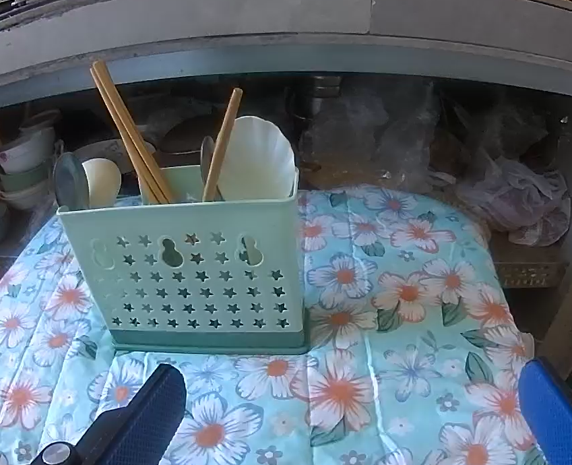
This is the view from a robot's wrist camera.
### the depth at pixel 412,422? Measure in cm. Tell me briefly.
The depth of pixel 412,422 is 27.2 centimeters.

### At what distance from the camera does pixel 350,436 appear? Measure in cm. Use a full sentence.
The distance between the camera and pixel 350,436 comes out to 26.6 centimeters.

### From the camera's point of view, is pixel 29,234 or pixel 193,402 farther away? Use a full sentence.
From the camera's viewpoint, the farther of pixel 193,402 and pixel 29,234 is pixel 29,234.

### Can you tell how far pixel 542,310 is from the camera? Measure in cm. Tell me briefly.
Pixel 542,310 has a depth from the camera of 64.4 centimeters.

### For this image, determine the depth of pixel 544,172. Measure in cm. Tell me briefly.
Pixel 544,172 has a depth from the camera of 60.2 centimeters.

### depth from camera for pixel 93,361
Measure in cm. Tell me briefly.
The camera is separated from pixel 93,361 by 33.4 centimeters.

